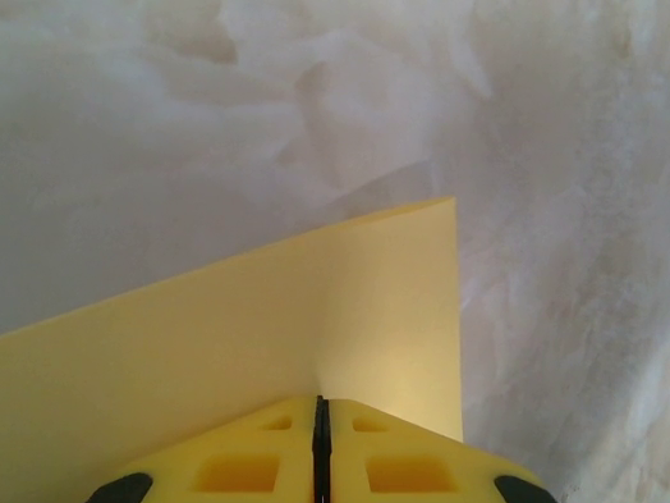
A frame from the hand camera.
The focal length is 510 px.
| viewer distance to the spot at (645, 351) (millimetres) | 213 |
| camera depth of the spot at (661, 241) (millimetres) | 211 |
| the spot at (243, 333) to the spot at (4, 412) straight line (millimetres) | 35 |
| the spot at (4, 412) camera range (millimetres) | 63 |
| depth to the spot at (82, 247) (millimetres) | 66 |
